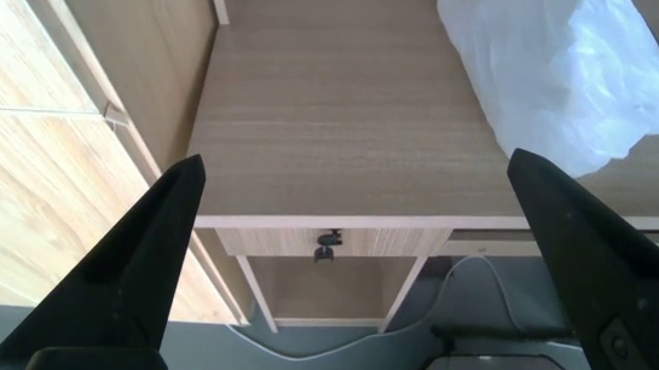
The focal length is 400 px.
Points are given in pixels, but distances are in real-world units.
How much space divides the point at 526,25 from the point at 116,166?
0.440 m

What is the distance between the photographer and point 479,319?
106.2 centimetres

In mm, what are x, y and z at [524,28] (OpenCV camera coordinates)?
(192, -155, 399)

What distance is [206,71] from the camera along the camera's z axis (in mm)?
568

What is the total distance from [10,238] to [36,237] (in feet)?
0.185

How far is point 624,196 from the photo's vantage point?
1.477ft

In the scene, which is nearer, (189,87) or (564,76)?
(564,76)

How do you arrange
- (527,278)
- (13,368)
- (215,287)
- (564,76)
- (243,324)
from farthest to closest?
(527,278) → (243,324) → (215,287) → (564,76) → (13,368)

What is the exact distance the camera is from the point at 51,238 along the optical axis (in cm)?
58.3

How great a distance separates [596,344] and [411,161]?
1.242 ft

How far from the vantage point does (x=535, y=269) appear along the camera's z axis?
1.150m

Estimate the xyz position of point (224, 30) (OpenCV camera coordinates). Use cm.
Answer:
(-15.6, -22.8, 58.4)

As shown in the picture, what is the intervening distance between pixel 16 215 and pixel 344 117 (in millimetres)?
464

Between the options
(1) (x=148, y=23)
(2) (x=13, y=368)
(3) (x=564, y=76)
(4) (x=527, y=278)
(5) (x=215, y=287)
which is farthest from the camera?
(4) (x=527, y=278)

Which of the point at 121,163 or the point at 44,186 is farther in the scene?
the point at 44,186

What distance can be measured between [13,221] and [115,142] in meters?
0.305

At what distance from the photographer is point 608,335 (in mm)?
87

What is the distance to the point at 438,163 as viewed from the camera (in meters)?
0.463

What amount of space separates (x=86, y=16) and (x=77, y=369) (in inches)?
12.63

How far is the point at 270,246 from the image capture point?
507 millimetres

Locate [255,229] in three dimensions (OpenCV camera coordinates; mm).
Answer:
(-87, 53, 465)

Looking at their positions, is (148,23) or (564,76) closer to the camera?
(564,76)

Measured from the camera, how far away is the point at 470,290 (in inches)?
43.51
